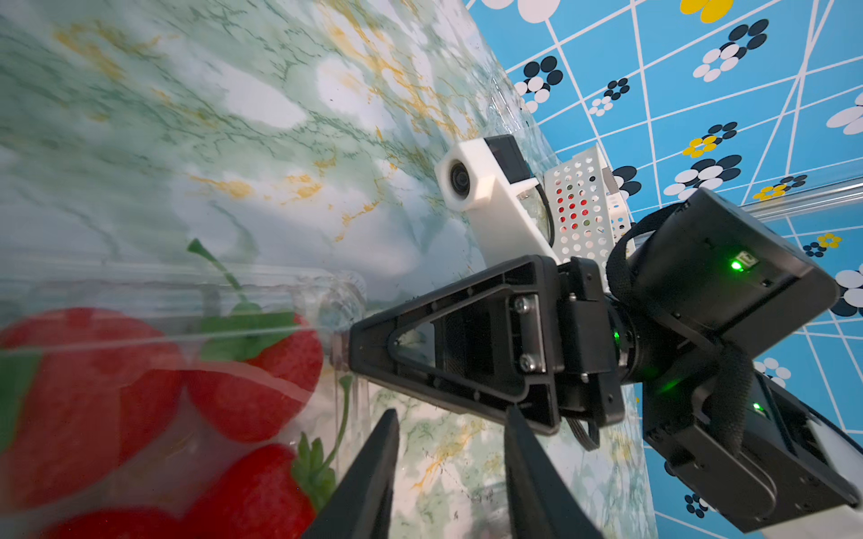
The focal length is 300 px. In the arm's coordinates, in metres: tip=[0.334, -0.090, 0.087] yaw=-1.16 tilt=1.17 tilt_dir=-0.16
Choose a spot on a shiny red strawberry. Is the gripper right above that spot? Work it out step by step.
Shiny red strawberry: pixel (139, 523)
Spot straight below the gripper: (316, 415)
Offset right in the picture ≈ -0.054 m
Offset up in the picture ≈ -0.022 m
Picture right, in the arm's axes = (cos(yaw), sin(yaw)) = (cos(-1.16), sin(-1.16)) = (0.399, -0.917)
Picture up, in the arm's axes = (-sin(yaw), cos(yaw)) = (0.917, 0.399)
Move = offset right × picture right + offset up × picture up = -0.054 × (0.399, -0.917) + (-0.022) × (0.917, 0.399) = (-0.042, 0.041) m
Target = tip + move = (0.334, -0.090) + (-0.042, 0.041) = (0.292, -0.049) m
Length of the move = √((-0.042)² + 0.041²) = 0.059 m
Lined up (within 0.02 m)? 0.059 ≥ 0.02, so no
